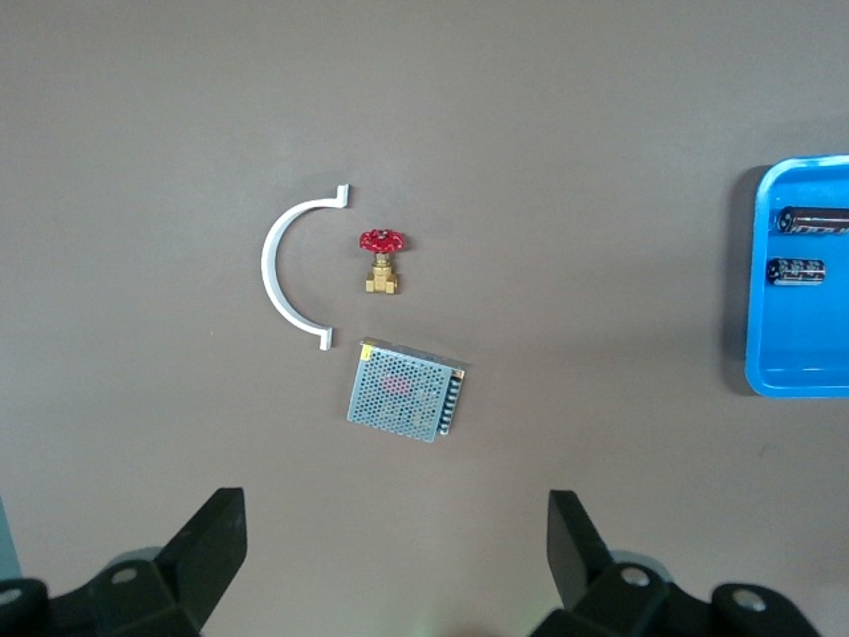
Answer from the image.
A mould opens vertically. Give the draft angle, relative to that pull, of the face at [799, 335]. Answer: About 90°
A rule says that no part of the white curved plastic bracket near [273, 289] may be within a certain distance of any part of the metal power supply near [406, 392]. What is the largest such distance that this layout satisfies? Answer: About 1.6 inches
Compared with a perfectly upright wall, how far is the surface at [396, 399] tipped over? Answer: About 84°
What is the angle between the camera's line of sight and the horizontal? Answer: About 78°
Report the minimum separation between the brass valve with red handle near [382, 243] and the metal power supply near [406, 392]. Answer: About 2.1 inches
